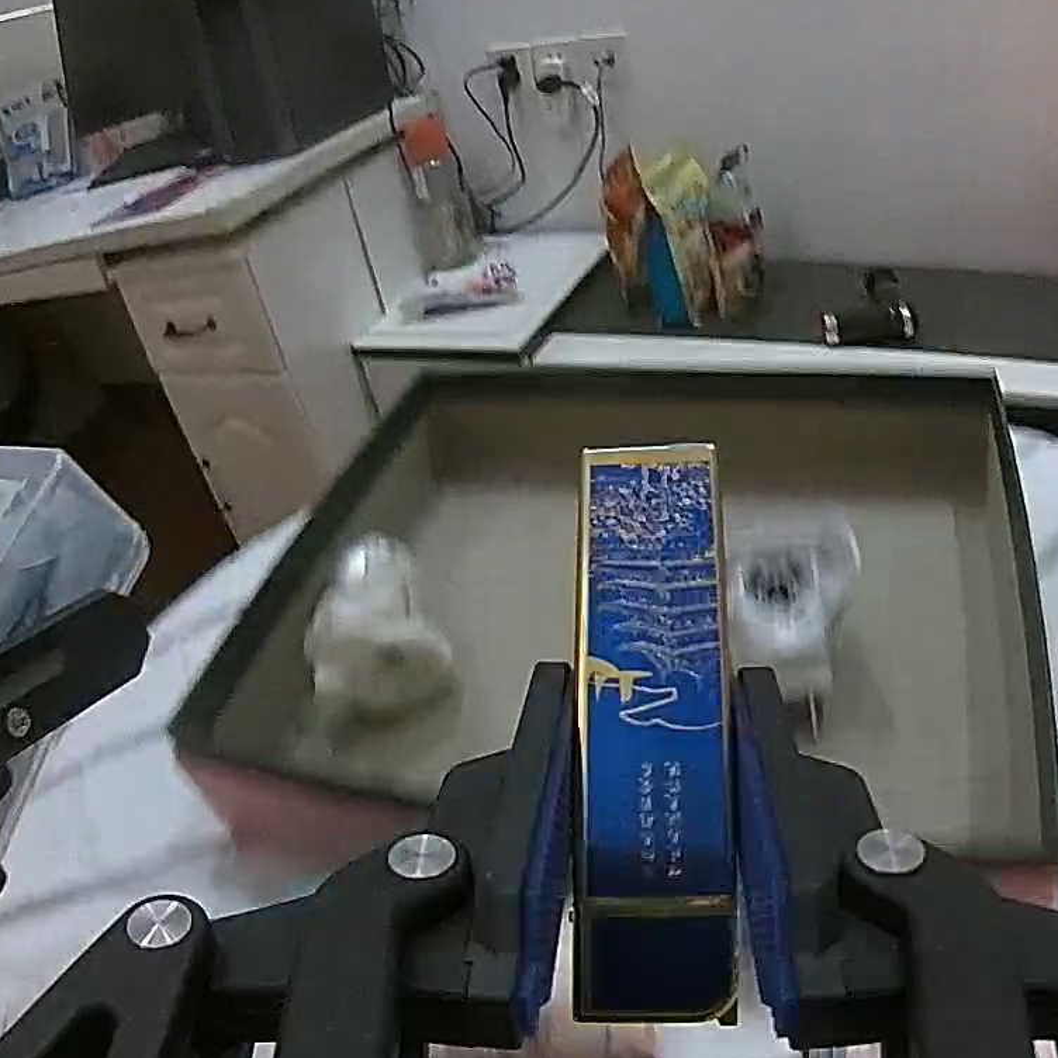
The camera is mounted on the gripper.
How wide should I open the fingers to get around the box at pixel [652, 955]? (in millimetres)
~18 millimetres
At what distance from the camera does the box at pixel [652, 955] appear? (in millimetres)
~88 millimetres
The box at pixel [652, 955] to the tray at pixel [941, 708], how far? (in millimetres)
~227 millimetres
